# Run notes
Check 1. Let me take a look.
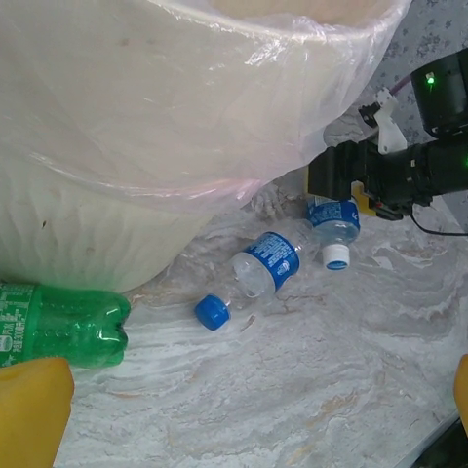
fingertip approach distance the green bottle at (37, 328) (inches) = 5.4
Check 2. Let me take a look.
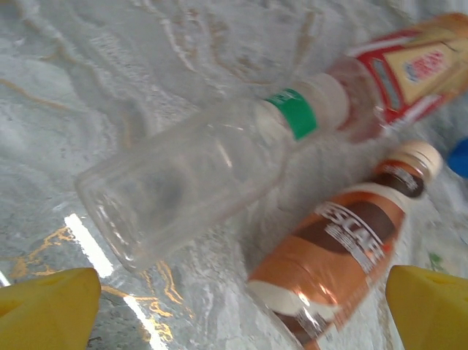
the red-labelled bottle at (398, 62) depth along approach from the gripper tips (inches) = 4.3
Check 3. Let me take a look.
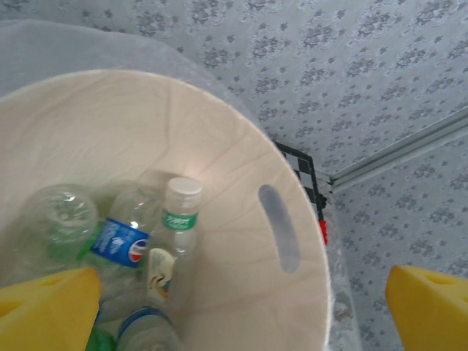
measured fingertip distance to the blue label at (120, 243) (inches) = 10.3
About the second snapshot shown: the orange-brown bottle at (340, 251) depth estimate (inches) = 6.3
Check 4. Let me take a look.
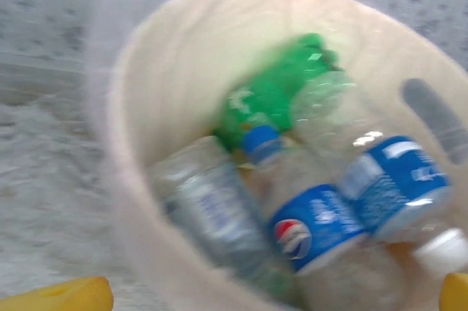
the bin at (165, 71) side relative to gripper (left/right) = left
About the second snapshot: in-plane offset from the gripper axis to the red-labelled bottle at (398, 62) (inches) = right: 3.6, up: 2.4
